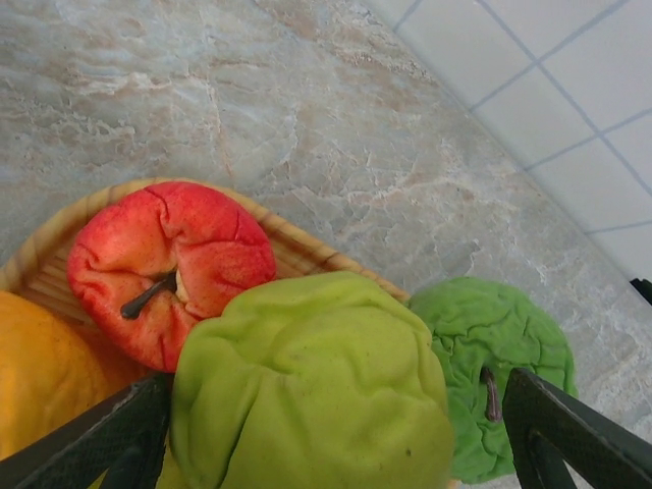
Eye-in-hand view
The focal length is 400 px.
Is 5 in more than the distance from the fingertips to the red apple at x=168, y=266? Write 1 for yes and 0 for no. 1
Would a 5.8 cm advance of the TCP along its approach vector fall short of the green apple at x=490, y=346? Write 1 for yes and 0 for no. 0
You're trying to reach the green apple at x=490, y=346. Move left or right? right
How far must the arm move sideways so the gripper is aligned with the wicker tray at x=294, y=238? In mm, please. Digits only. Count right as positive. -18
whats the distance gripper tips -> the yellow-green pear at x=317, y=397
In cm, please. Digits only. 2.3
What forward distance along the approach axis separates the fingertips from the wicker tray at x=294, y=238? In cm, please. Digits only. 8.7
